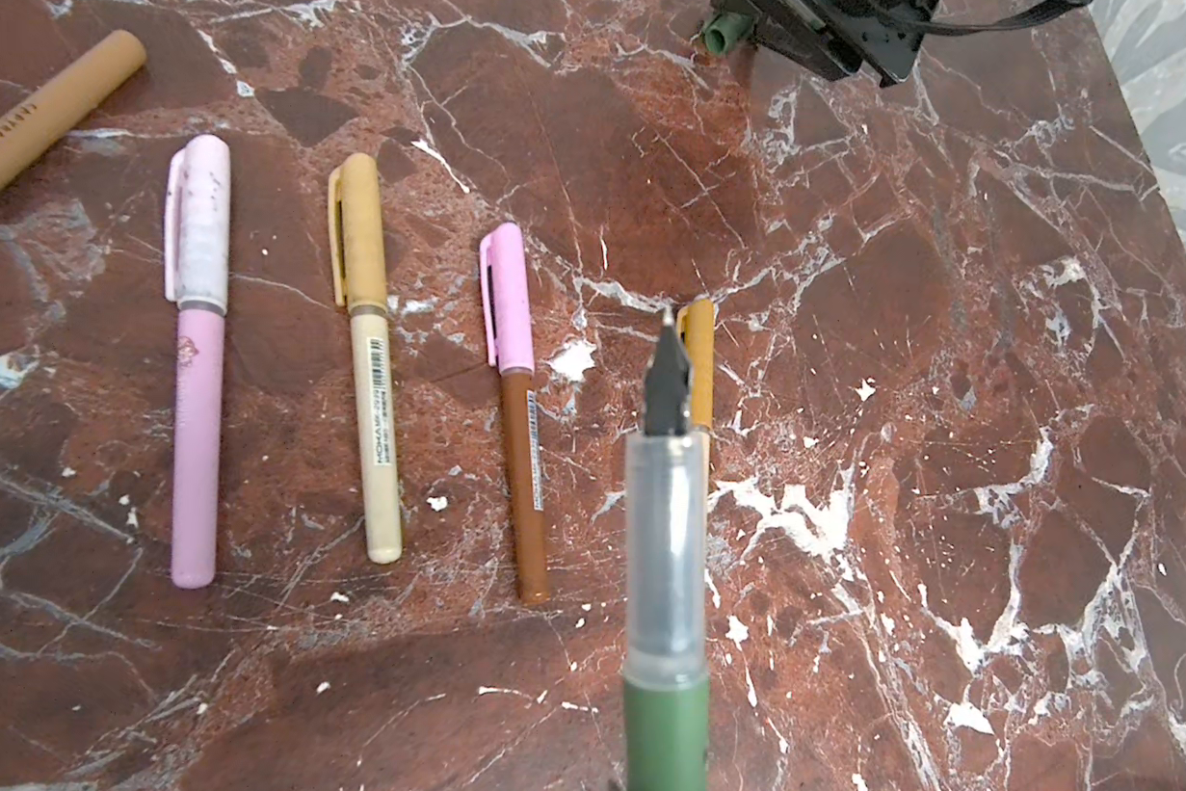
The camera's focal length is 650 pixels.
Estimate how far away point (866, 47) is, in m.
0.29
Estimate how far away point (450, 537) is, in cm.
22.9
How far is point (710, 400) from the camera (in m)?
0.28
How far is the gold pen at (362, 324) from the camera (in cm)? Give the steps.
Real size ~ 13.9 cm
Edges: (350, 156), (381, 563)
Size in the image = sqrt((381 - 350)**2 + (563 - 156)**2) = 408 px
Distance from the camera = focal length * real size / size in the image = 650 * 13.9 / 408 = 22.1 cm
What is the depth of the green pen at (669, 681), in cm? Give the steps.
Real size ~ 1.1 cm
Edges: (624, 682), (708, 681)
Size in the image = sqrt((708 - 624)**2 + (682 - 681)**2) = 84 px
Distance from the camera = focal length * real size / size in the image = 650 * 1.1 / 84 = 8.5 cm
